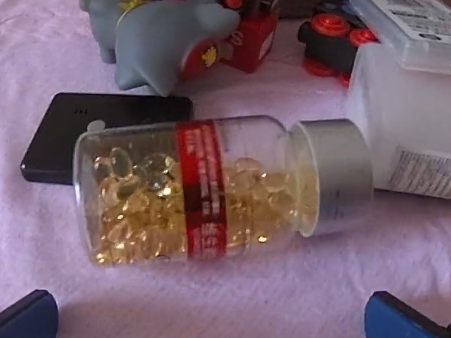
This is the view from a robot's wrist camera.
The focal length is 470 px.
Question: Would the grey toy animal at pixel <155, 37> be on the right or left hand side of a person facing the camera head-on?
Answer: right

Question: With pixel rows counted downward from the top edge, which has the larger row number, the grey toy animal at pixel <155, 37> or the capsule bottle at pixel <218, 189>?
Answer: the capsule bottle

